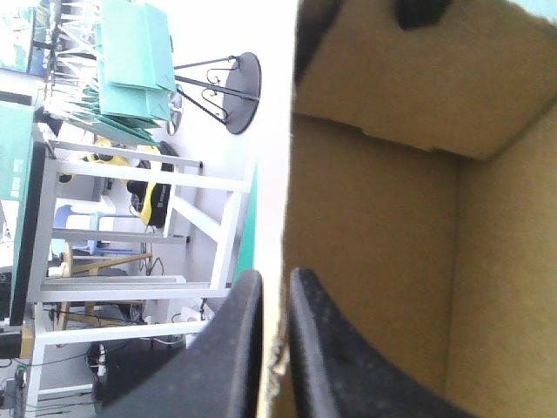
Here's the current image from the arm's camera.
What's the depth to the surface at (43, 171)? Around 1.68 m.
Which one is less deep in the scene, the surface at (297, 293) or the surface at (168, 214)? The surface at (297, 293) is the nearer one.
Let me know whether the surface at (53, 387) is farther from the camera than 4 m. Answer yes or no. No.
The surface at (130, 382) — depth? The surface at (130, 382) sits about 2.12 m away.
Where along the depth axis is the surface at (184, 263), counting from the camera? About 2.98 m.
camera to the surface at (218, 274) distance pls Close to 2.19 m.
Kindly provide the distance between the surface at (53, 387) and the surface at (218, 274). Close to 1.11 m.
